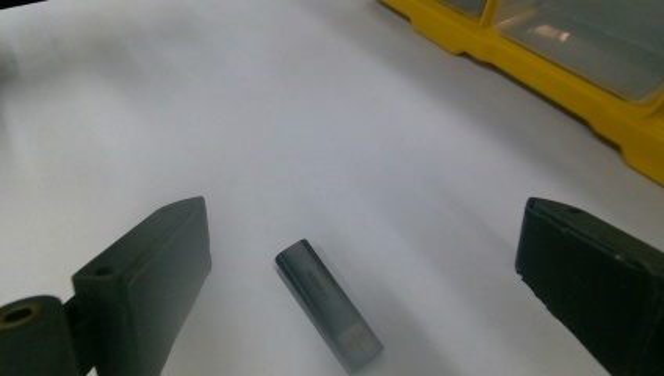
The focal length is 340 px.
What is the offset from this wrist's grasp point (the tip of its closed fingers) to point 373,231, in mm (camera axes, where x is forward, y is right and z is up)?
(67, 13, -16)

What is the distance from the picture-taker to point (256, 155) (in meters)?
0.214

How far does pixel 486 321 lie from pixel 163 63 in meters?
0.294

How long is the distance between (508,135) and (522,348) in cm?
13.0

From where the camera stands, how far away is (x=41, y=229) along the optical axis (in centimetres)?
18.6

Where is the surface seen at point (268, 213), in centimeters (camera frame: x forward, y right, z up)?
(18.8, -3.5, -1.4)

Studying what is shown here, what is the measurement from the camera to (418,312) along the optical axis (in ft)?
0.502

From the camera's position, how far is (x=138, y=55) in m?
0.290

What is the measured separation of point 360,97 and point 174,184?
138 millimetres

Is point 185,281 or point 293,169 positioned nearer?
point 185,281

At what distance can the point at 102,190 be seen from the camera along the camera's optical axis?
201 mm

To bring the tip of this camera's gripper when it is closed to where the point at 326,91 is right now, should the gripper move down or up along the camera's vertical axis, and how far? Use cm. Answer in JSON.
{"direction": "up", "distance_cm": 7.7}

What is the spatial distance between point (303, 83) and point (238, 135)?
0.222ft

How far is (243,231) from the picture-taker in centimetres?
18.2

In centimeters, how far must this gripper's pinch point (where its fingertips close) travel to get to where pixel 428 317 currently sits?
7.3

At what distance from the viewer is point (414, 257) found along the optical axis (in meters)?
0.169

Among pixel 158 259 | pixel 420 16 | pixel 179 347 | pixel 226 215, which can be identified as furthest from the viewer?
pixel 420 16

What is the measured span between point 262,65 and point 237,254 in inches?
6.63

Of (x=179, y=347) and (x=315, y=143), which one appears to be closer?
(x=179, y=347)

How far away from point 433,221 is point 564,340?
75 mm

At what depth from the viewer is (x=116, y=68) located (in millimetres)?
278

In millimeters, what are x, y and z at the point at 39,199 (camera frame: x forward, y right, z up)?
(198, -171, -7)

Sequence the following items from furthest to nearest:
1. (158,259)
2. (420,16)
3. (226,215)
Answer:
(420,16), (226,215), (158,259)

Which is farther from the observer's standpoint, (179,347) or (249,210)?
(249,210)

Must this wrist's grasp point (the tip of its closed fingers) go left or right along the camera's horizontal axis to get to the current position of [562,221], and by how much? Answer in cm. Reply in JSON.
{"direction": "right", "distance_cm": 4.5}

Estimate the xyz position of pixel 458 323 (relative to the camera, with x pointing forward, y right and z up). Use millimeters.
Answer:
(150, 56, -60)

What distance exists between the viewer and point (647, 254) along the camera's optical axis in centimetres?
6.5
